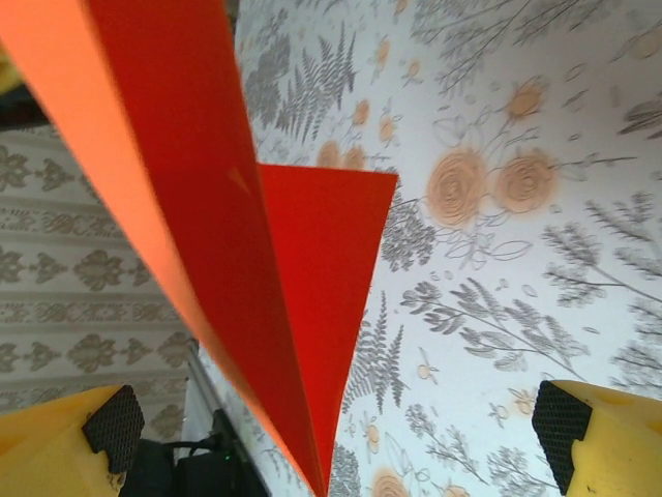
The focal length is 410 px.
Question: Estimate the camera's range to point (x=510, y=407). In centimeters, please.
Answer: Measured from the camera, point (x=510, y=407) is 18.2 centimetres away.

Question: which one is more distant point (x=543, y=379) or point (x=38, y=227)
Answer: When point (x=543, y=379) and point (x=38, y=227) are compared by camera distance, the farther is point (x=38, y=227).

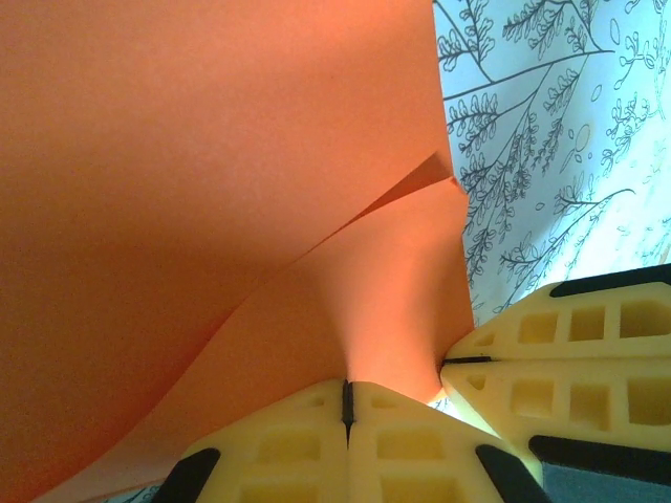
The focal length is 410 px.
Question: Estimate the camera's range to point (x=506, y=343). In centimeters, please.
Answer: Measured from the camera, point (x=506, y=343) is 10.9 centimetres away.

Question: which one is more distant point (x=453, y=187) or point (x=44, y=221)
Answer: When point (x=453, y=187) and point (x=44, y=221) are compared by camera distance, the farther is point (x=453, y=187).

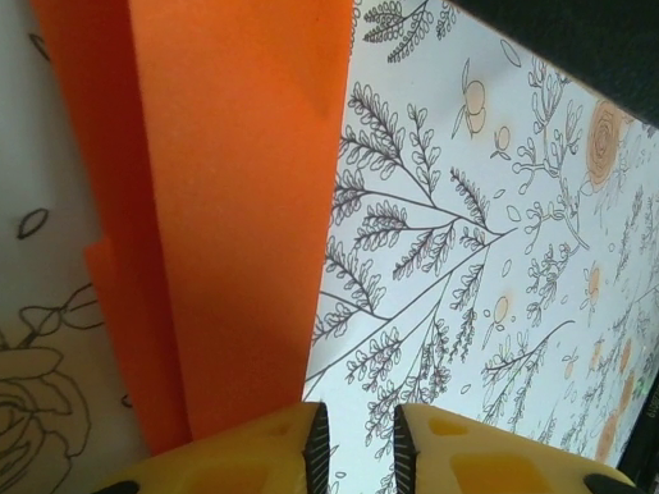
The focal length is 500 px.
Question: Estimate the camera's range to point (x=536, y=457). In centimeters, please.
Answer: Measured from the camera, point (x=536, y=457) is 6.7 centimetres away.

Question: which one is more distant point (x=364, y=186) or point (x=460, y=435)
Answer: When point (x=364, y=186) and point (x=460, y=435) are compared by camera distance, the farther is point (x=364, y=186).

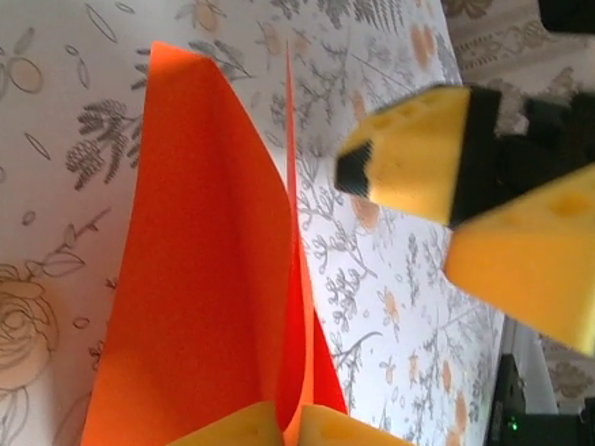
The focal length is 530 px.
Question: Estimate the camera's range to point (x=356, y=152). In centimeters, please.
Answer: Measured from the camera, point (x=356, y=152) is 20.2 centimetres away.

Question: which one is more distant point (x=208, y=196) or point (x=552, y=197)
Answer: When point (x=208, y=196) and point (x=552, y=197) are compared by camera distance, the farther is point (x=208, y=196).

